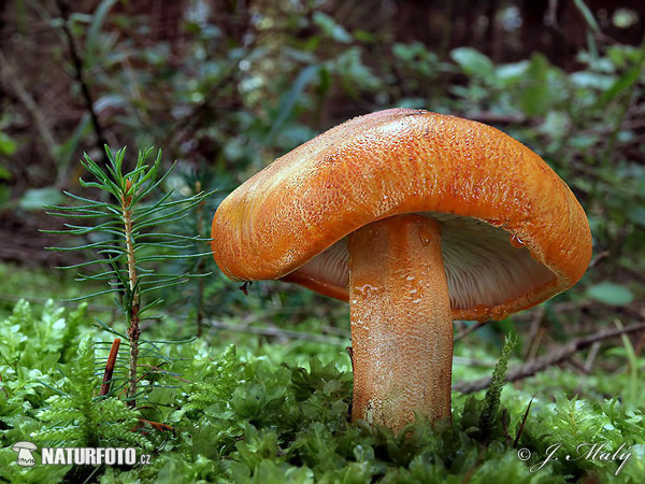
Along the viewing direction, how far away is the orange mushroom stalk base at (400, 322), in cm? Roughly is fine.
19
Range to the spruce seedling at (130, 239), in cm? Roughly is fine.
18
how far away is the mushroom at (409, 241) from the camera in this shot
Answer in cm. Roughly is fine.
19
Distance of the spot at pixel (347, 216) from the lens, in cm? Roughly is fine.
16
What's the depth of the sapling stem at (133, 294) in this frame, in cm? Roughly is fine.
17
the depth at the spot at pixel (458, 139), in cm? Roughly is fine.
17
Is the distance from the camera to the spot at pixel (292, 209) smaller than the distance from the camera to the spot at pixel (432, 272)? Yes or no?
yes
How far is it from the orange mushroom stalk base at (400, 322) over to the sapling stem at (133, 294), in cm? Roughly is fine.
7
